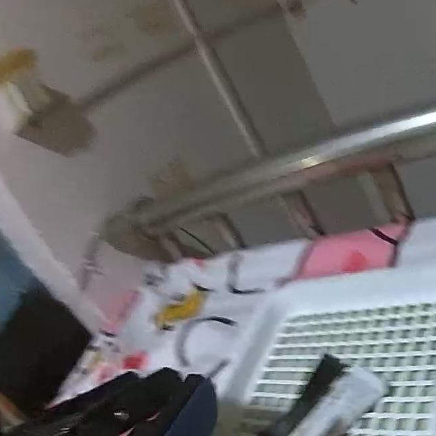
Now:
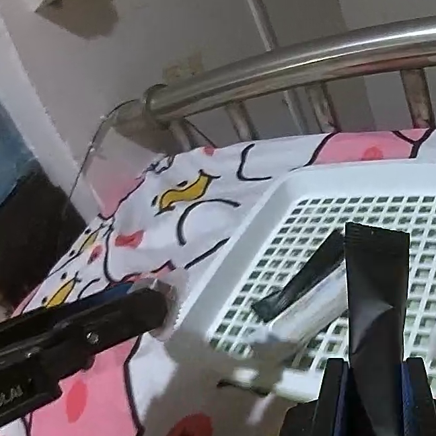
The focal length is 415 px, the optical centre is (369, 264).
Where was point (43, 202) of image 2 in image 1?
[48, 319]
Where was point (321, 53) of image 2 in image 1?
[293, 164]
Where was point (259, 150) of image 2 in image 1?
[248, 262]
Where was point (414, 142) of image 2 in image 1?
[394, 242]
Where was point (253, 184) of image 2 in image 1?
[246, 299]
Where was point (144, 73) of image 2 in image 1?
[129, 183]
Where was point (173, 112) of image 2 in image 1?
[161, 227]
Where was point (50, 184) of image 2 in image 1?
[52, 301]
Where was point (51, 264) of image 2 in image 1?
[62, 381]
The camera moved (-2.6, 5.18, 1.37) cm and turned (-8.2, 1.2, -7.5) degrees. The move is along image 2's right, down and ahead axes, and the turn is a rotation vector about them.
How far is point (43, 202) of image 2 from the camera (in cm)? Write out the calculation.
In image 1: (48, 319)
Lens distortion: too large to triangulate
Depth ~ 61.3 cm
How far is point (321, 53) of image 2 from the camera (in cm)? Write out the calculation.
In image 1: (293, 164)
Lens distortion: too large to triangulate
Depth ~ 46.6 cm
